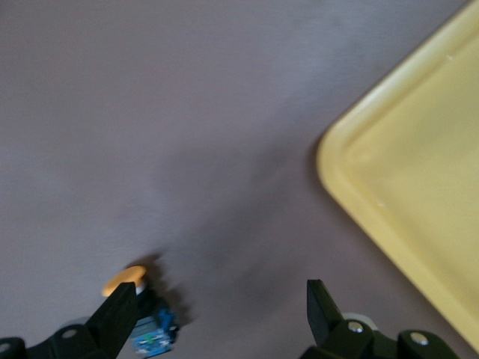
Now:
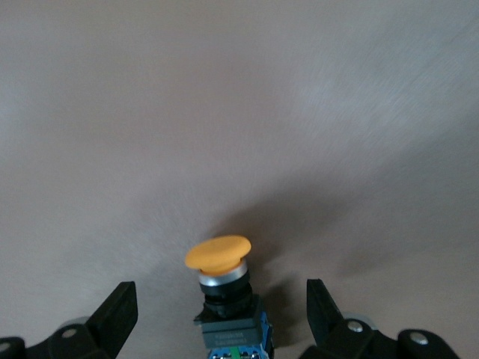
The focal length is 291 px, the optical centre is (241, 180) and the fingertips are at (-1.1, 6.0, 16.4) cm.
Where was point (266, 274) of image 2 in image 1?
[163, 283]
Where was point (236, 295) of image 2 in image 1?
[142, 302]
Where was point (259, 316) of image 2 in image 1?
[157, 313]
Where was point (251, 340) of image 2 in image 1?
[153, 328]
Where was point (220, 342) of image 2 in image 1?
[136, 334]
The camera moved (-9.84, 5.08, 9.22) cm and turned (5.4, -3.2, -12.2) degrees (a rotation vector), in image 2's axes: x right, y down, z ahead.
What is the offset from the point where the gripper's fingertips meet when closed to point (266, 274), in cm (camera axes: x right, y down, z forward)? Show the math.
Same point in image 1: (163, 283)
Lens distortion: small
Corrected for the turn = (163, 283) rotated by (-5.4, 3.2, 12.2) degrees = (154, 295)
Parallax in x = 154 - 266 = -112 px
Pixels from centre = 154 - 241 = -87 px
Depth = (focal length * move right - pixels from centre * move ahead) / parallax = (291 * (-9.84) - (-87) * 9.22) / (-112) = (-2863.44 - (-802.14)) / (-112) = -2061.3 / (-112) = 18.4 cm
Right of the camera = (x - centre x) * depth / focal length = (266 - 241) * 18.4 / 291 = 1.6 cm
Down from the camera = (y - centre y) * depth / focal length = (274 - 180) * 18.4 / 291 = 5.9 cm
From the fingertips = (right, down, depth) - fingertips = (1.6, 5.9, 18.4) - (-1.1, 6.0, 16.4) = (2.7, -0.1, 2.0) cm
Would closing now pinch that exact spot? no
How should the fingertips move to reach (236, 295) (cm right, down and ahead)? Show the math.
Same point in image 1: (142, 302)
Lens distortion: small
Corrected for the turn = (142, 302) rotated by (-5.4, 3.2, 12.2) degrees = (129, 310)
Parallax in x = 129 - 236 = -107 px
Pixels from centre = 129 - 241 = -112 px
Depth = (focal length * move right - pixels from centre * move ahead) / parallax = (291 * (-9.84) - (-112) * 9.22) / (-107) = (-2863.44 - (-1032.64)) / (-107) = -1830.8 / (-107) = 17.1 cm
Right of the camera = (x - centre x) * depth / focal length = (236 - 241) * 17.1 / 291 = -0.3 cm
Down from the camera = (y - centre y) * depth / focal length = (295 - 180) * 17.1 / 291 = 6.8 cm
From the fingertips = (right, down, depth) - fingertips = (-0.3, 6.8, 17.1) - (-1.1, 6.0, 16.4) = (0.8, 0.8, 0.7) cm
Would closing now pinch that exact spot? maybe
